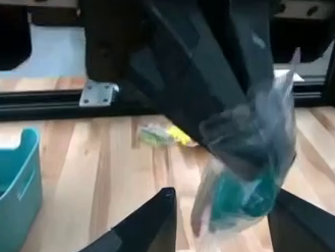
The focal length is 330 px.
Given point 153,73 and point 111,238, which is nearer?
point 111,238

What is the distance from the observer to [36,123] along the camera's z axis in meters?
0.533

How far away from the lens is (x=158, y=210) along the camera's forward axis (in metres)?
0.085

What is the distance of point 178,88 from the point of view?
10.3 centimetres

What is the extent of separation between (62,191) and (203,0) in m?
0.329

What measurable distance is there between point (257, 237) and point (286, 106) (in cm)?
27.3

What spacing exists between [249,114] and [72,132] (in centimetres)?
45.1

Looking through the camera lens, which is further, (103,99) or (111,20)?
(103,99)

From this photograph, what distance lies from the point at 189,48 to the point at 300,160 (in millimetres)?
392

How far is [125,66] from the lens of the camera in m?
0.129

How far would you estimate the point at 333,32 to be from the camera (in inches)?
6.49

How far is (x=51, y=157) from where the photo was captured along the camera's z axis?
1.490 feet

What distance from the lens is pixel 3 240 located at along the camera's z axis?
293 millimetres

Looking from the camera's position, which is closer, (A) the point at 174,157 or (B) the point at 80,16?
(B) the point at 80,16

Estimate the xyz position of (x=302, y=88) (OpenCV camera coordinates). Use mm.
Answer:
(253, -70, 602)

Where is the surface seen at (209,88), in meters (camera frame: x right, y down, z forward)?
(0.012, -0.010, 0.091)

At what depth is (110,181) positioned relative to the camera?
16.14 inches

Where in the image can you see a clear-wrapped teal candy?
(244, 187)
